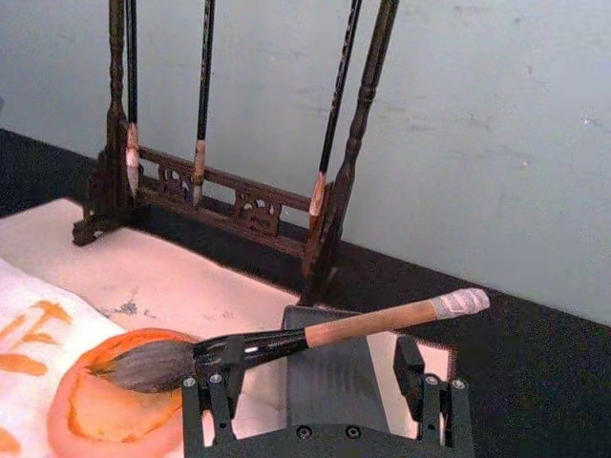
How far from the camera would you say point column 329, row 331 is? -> 23cm
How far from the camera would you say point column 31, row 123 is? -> 67cm
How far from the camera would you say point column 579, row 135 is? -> 38cm
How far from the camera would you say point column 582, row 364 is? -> 36cm
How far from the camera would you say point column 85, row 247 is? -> 40cm
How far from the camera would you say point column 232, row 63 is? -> 49cm
